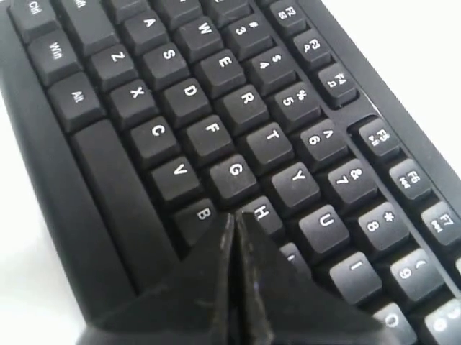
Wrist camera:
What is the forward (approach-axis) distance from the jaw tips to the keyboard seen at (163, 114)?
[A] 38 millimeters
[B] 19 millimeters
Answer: [A]
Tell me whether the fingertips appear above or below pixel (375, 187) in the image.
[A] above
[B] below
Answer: [B]
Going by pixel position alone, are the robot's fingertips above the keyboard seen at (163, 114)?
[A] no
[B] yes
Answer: [A]
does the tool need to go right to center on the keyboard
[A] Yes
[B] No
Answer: [B]
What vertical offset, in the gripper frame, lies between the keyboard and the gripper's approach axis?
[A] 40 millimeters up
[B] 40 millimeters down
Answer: [A]
